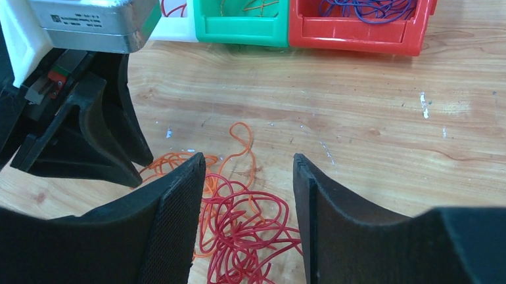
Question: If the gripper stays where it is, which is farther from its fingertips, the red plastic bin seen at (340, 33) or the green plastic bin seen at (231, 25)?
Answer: green plastic bin

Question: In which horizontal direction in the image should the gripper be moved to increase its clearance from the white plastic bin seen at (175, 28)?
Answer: right

